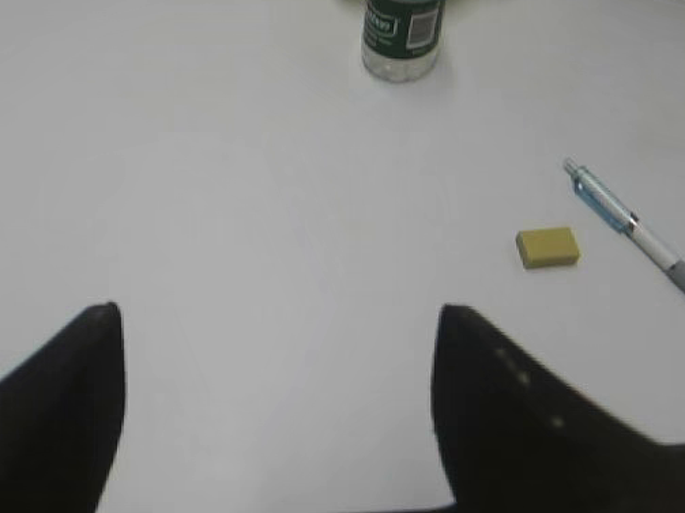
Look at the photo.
how far and which way, in camera directions (left/right, up/down, forward/back), is the pen located at column 590, row 189 from the yellow eraser located at column 544, row 248?
4.2 cm to the right, 3.5 cm up and 2.8 cm forward
is the yellow eraser less than 5 cm across
True or false?
True
